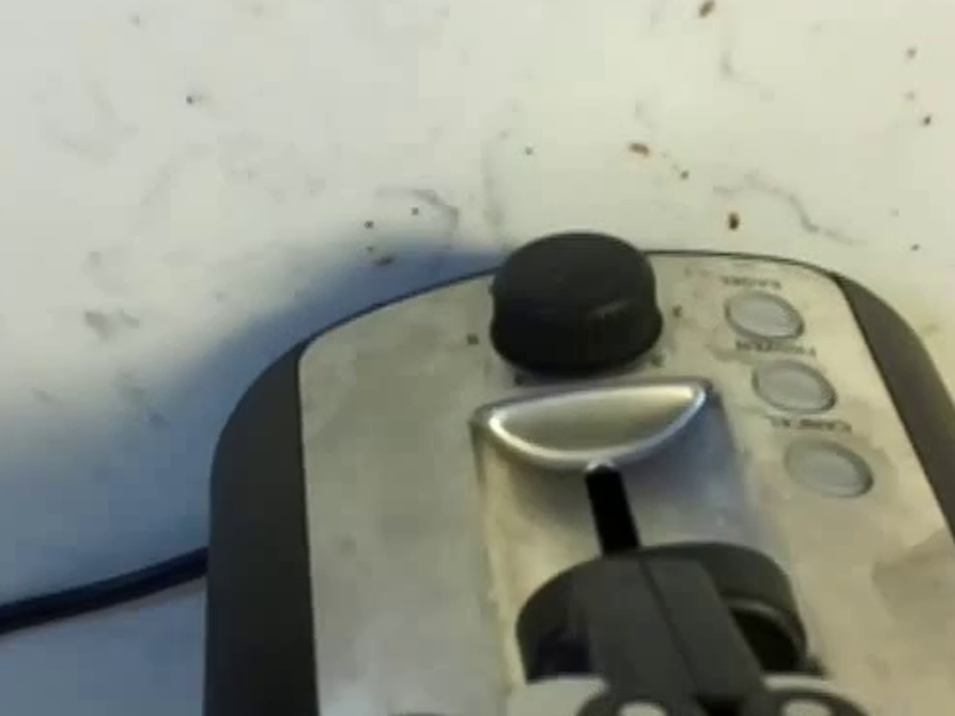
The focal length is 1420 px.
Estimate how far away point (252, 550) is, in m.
0.241
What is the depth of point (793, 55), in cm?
25.6
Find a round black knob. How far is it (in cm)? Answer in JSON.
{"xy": [576, 304], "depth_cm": 23.0}
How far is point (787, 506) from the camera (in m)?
0.210
